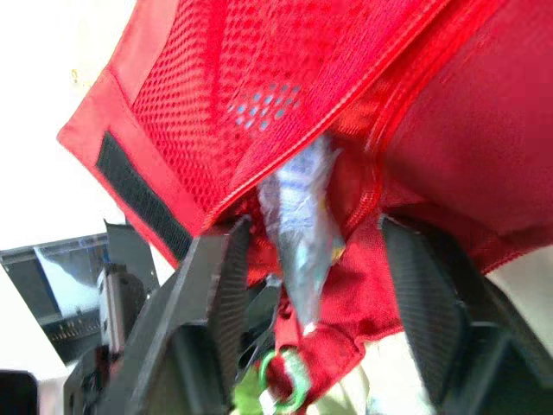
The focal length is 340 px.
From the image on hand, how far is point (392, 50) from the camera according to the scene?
0.210ft

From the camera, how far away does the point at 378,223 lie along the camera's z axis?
10.3 centimetres

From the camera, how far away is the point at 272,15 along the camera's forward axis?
82 mm

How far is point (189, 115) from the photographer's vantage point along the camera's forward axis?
0.108 m

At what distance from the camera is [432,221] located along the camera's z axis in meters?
0.087

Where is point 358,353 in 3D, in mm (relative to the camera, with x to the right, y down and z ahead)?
(30, 56, 129)

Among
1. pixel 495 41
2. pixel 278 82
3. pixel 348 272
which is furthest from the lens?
pixel 348 272

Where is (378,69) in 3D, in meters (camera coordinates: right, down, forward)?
(0.019, -0.027, 0.067)

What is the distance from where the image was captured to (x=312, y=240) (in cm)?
9.4

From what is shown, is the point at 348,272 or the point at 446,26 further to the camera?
the point at 348,272

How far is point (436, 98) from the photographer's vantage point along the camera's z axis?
7.1cm

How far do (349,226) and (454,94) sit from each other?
49 millimetres

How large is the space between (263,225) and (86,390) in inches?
3.65

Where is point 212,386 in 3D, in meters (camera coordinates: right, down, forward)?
(-0.013, 0.036, 0.067)

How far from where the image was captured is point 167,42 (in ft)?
0.363

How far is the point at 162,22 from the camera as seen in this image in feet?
0.361

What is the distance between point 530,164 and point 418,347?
0.047 metres

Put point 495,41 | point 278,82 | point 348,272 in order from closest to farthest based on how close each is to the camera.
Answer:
1. point 495,41
2. point 278,82
3. point 348,272

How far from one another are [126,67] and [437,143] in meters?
0.112

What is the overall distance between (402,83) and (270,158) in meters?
0.034

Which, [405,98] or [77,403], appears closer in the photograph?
[405,98]

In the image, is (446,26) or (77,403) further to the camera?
(77,403)
